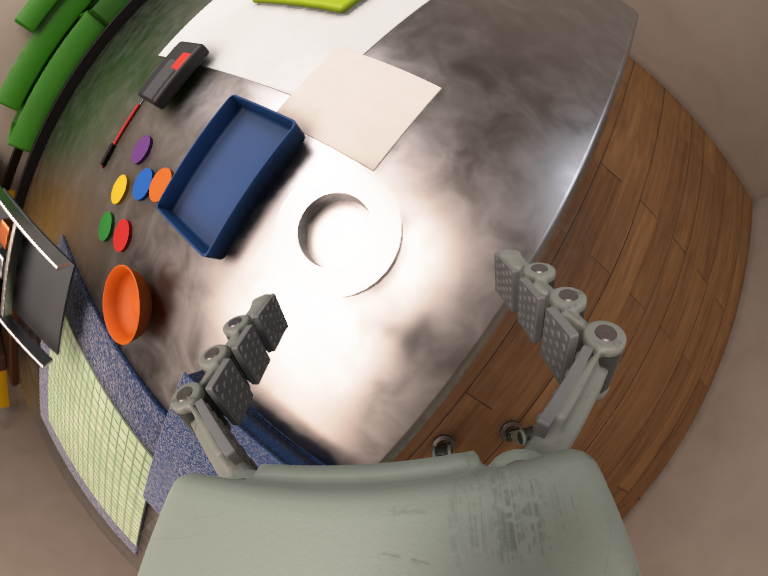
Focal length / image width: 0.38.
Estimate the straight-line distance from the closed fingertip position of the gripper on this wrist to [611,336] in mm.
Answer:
107

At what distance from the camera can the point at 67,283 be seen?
276 mm

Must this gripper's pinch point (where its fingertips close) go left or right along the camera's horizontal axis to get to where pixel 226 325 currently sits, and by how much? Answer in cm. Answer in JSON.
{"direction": "left", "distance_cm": 7.6}

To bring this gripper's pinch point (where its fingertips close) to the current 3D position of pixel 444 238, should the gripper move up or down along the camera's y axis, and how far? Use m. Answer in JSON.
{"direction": "up", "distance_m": 0.051}

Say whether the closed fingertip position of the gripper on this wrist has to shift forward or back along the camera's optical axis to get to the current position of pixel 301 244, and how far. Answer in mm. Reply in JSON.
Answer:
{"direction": "forward", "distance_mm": 134}

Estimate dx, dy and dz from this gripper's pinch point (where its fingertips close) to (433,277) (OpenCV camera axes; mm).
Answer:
(48, -12, 132)

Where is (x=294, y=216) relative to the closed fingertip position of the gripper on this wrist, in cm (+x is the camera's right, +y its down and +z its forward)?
(-9.0, -7.4, 12.8)

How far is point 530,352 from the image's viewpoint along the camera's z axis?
1020mm

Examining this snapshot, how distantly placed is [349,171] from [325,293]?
12.3cm

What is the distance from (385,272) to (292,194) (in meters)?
0.126

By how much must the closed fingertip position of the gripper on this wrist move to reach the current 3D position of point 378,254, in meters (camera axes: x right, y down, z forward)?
(-0.005, -0.032, 0.117)

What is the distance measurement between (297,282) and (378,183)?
0.406 ft

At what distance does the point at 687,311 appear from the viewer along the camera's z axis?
912mm

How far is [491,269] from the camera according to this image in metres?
0.276

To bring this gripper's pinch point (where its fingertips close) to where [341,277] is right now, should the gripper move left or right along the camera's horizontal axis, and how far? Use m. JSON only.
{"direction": "left", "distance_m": 0.040}

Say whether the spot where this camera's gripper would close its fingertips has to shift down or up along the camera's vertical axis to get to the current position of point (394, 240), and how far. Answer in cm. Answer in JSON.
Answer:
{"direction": "up", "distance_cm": 4.5}

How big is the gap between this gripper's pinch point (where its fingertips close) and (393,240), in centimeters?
12.5

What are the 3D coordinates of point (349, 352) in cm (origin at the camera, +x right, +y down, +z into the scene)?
(-3.5, 6.5, 28.9)

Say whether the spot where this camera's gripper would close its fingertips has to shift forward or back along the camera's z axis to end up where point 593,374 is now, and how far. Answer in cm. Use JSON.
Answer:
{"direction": "back", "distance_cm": 8.5}

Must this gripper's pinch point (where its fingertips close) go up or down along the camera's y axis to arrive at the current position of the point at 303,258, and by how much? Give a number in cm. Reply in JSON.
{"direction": "up", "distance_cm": 3.0}
